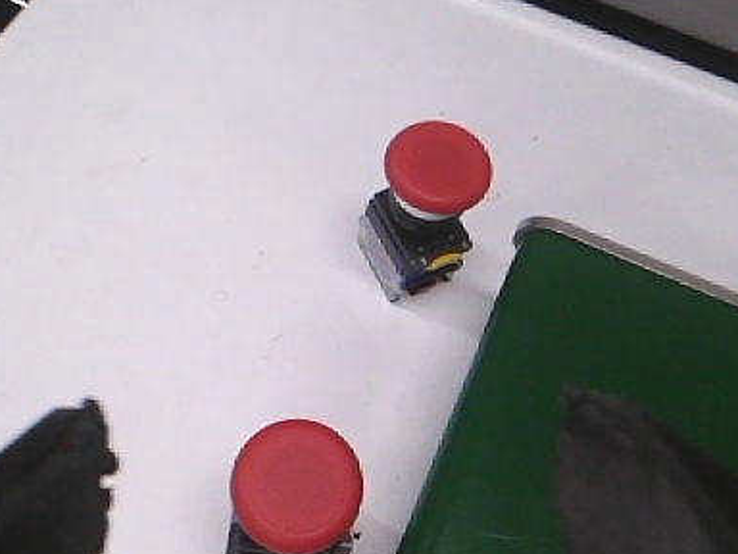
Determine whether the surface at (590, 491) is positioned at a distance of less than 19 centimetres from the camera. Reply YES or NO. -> YES
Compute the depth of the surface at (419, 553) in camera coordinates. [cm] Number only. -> 27
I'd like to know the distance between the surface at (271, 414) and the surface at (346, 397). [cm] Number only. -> 3
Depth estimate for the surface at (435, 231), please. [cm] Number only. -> 35
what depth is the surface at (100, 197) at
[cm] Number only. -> 39
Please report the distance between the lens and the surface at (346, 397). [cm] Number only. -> 36
